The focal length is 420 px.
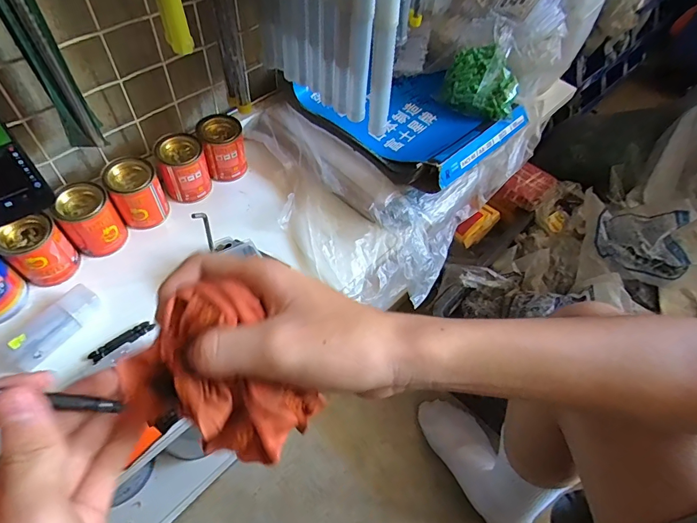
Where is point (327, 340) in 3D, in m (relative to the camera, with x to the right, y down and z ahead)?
(-0.010, 0.039, 0.204)

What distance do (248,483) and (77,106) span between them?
58.8cm

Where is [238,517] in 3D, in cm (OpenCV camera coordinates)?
(-17.3, 40.2, 65.6)

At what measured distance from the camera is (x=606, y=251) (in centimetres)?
71.2

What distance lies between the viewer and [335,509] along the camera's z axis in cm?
67.8

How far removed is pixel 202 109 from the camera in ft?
1.896

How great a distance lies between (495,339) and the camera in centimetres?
23.6

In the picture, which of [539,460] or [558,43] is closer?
[539,460]

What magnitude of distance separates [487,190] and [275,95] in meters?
0.341

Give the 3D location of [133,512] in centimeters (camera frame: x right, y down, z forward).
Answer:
(-31.2, 36.4, 60.6)

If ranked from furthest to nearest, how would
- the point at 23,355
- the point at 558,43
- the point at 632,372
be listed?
the point at 558,43 > the point at 23,355 > the point at 632,372

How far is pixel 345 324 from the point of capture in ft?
0.705

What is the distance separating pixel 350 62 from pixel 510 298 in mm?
490

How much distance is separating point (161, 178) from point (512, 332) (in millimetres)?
440

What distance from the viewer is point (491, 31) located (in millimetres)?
567

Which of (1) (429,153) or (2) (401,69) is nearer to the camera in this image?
(1) (429,153)

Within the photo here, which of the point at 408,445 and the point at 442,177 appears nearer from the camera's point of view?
the point at 442,177

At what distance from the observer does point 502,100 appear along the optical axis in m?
0.575

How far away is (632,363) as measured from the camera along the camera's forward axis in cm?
24.2

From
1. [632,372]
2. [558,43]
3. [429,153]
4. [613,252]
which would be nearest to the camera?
[632,372]

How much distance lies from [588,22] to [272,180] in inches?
20.96

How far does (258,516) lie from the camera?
0.660 m

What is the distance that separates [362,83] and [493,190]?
0.285 meters
